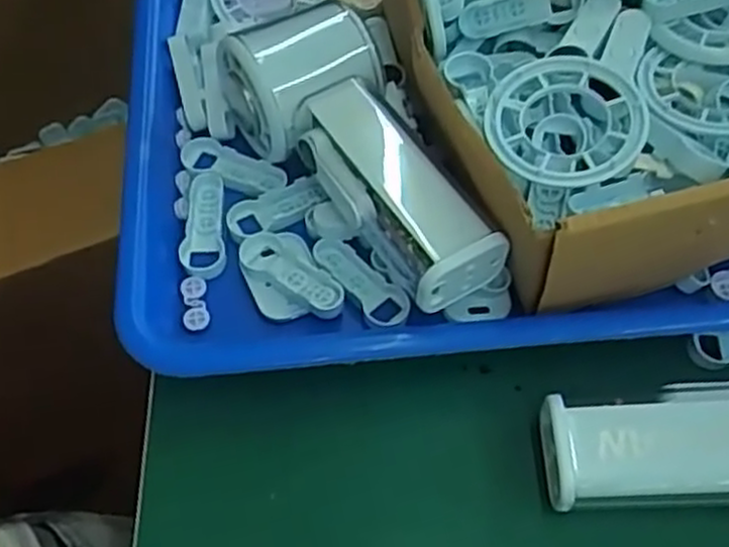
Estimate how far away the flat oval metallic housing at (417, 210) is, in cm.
31.0
